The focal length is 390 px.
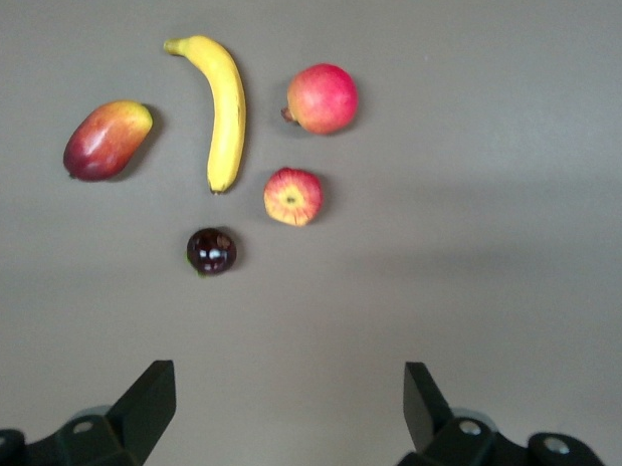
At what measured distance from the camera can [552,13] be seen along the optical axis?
0.45 metres

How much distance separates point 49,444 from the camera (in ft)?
0.34

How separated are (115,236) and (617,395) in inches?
28.16

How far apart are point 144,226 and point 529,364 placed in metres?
0.55

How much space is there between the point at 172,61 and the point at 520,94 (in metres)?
0.43

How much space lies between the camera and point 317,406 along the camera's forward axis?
0.55 meters

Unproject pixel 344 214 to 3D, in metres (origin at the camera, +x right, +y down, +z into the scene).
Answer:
(0.043, -0.024, 0.503)

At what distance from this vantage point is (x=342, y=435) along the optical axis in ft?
1.82

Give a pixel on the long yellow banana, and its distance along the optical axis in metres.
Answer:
(225,110), 0.452 metres

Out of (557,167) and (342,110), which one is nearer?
(342,110)

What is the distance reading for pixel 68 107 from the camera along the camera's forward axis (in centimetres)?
49.8

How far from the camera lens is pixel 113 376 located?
0.56m

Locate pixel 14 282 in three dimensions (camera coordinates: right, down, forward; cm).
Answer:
(-41.3, 6.9, 54.0)

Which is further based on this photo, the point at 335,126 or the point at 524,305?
the point at 524,305

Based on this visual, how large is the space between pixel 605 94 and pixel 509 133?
0.387 ft

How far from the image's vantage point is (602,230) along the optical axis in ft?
1.60

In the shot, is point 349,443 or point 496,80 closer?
point 496,80

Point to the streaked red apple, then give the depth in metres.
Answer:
[293, 197], 0.439 metres

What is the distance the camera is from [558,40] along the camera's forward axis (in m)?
0.46
